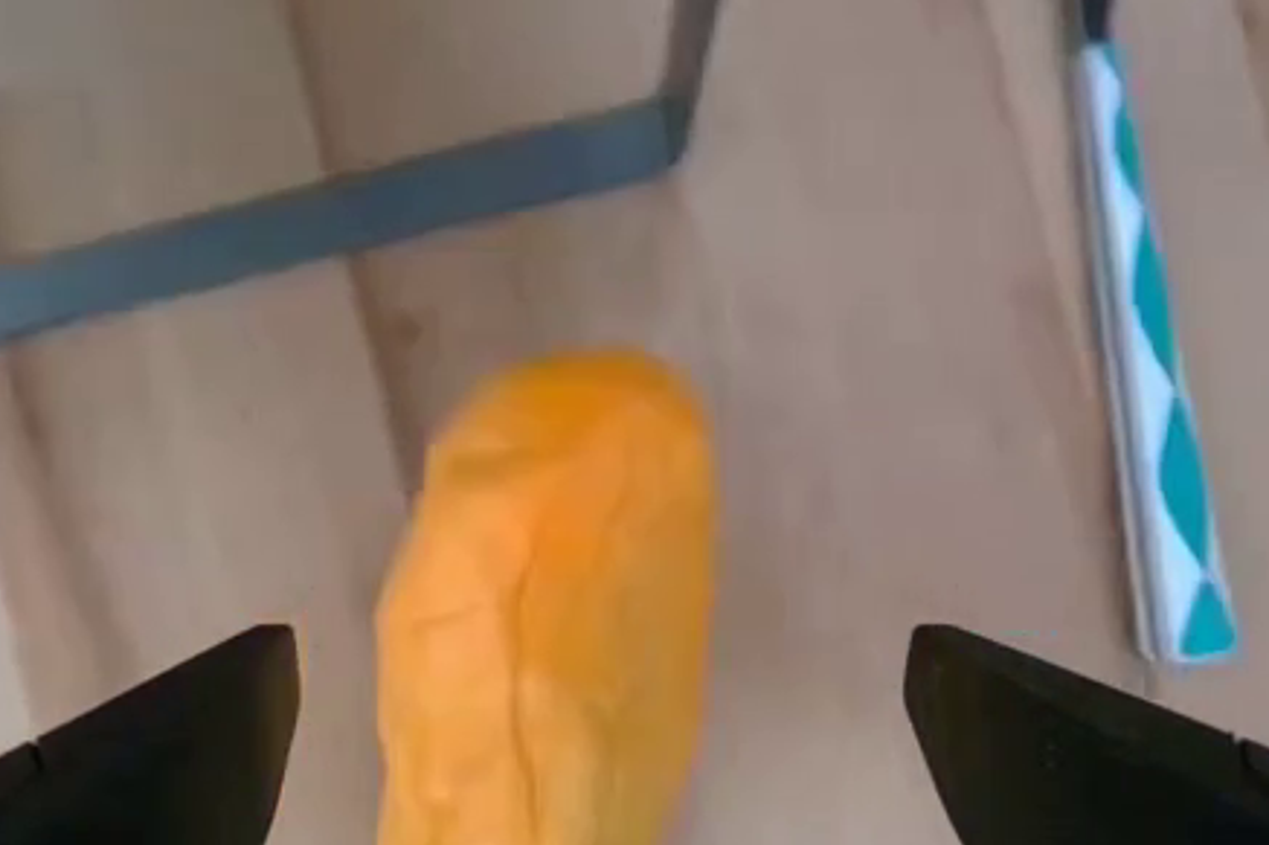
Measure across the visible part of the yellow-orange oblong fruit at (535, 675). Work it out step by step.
Actual size ≈ 5.5 cm
Endpoints: (378, 675), (707, 675)
Size in the image = 707 - 378 = 329 px
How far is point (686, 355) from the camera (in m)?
0.192
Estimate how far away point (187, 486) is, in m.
0.201
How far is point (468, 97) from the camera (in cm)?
19.6
